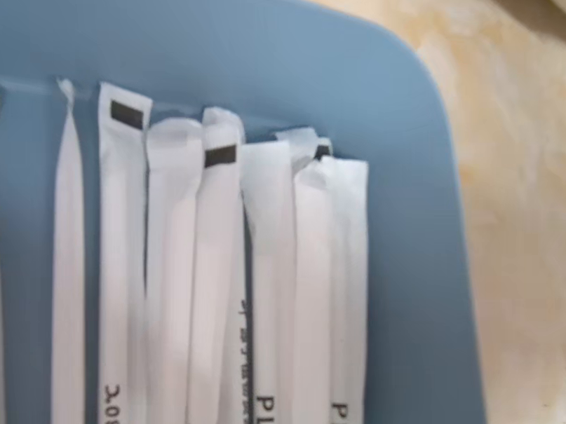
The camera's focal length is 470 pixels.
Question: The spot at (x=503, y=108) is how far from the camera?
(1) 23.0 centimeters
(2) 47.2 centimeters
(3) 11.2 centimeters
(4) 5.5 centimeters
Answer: 1

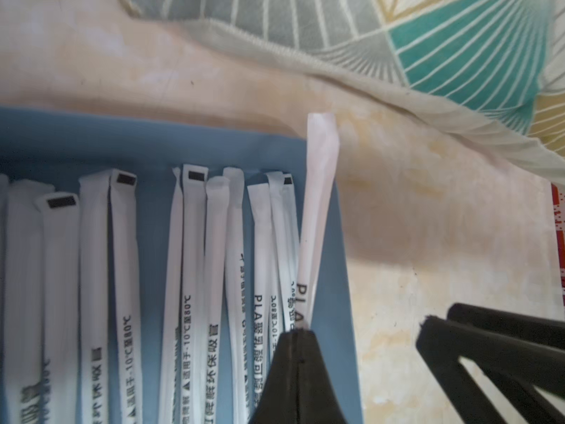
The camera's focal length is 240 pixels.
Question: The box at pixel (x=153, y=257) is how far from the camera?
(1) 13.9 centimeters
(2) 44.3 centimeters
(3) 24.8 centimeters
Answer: 1

